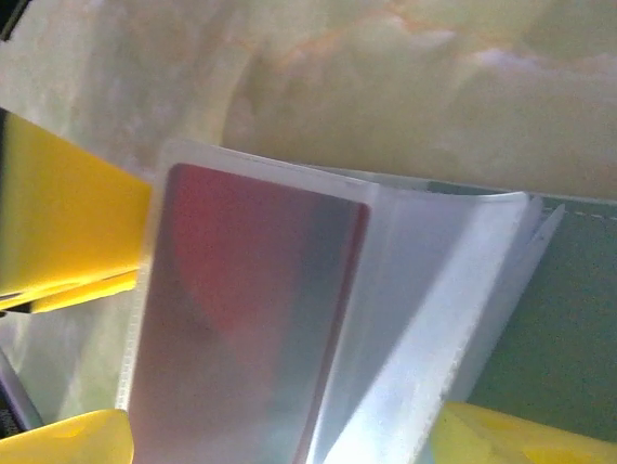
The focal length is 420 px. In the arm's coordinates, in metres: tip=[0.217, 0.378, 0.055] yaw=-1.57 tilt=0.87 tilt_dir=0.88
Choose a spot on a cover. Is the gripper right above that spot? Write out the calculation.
Cover: at (574, 305)
Going straight down, the gripper lands at: (364, 395)
Offset right in the picture ≈ 0.049 m
Offset up in the picture ≈ 0.025 m
Picture right, in the arm's axes = (cos(yaw), sin(yaw)) = (cos(-1.57), sin(-1.57)) = (0.001, -1.000)
Picture up, in the arm's axes = (-sin(yaw), cos(yaw)) = (1.000, 0.001)
Move = offset right · picture right + offset up · picture up = 0.049 · (0.001, -1.000) + 0.025 · (1.000, 0.001) = (0.025, -0.049) m
New position = tip + move = (0.217, 0.378) + (0.025, -0.049) = (0.242, 0.329) m
Distance to move = √(0.025² + (-0.049)²) = 0.055 m
Lined up (within 0.02 m)? 0.055 ≥ 0.02, so no
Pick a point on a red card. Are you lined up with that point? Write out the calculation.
Red card: at (239, 326)
Going straight down, the gripper lands at: (364, 395)
Offset right in the picture ≈ -0.012 m
Offset up in the picture ≈ 0.021 m
Picture right, in the arm's axes = (cos(yaw), sin(yaw)) = (cos(-1.57), sin(-1.57)) = (0.001, -1.000)
Picture up, in the arm's axes = (-sin(yaw), cos(yaw)) = (1.000, 0.001)
Move = offset right · picture right + offset up · picture up = -0.012 · (0.001, -1.000) + 0.021 · (1.000, 0.001) = (0.021, 0.012) m
New position = tip + move = (0.217, 0.378) + (0.021, 0.012) = (0.238, 0.390) m
Distance to move = √(0.021² + 0.012²) = 0.024 m
Lined up (within 0.02 m)? 0.024 ≥ 0.02, so no
